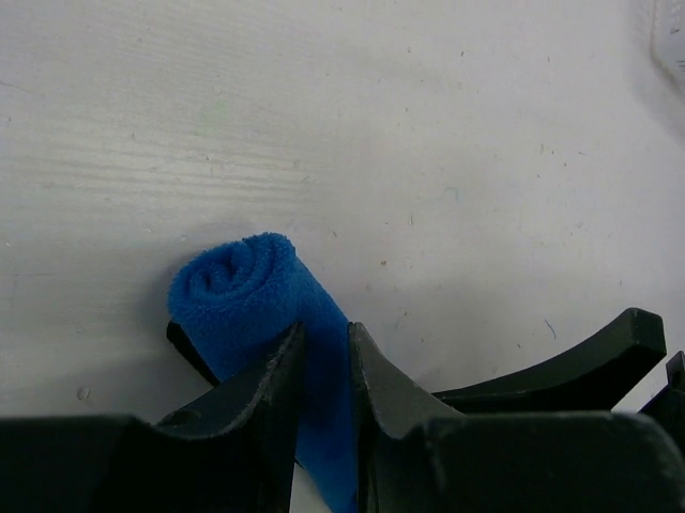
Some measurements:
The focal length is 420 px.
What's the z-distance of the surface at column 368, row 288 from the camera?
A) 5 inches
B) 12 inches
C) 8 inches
C) 8 inches
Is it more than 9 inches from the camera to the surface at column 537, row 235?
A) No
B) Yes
B) Yes
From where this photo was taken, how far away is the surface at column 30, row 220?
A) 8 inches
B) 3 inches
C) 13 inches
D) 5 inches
D) 5 inches
